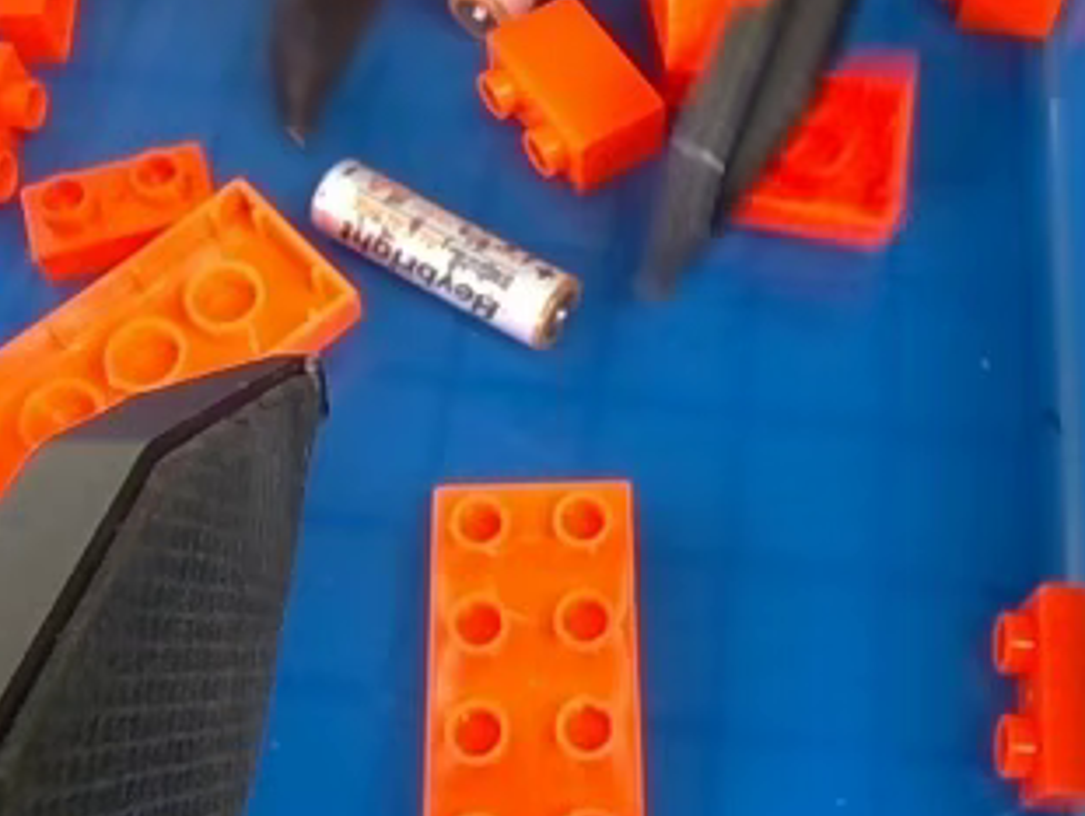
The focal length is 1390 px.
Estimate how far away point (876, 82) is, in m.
0.245
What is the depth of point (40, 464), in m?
0.076
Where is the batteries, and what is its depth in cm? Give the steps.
Position in the image: (442, 246)
Edges: (316, 186), (566, 320)
Span in the image = √((566 − 316)² + (320 − 186)²) = 284 px
Real span ≈ 4.8 cm
Depth = focal length × real span ÷ span in the image = 1390 × 4.8 ÷ 284 = 23.5 cm
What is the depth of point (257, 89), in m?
0.252
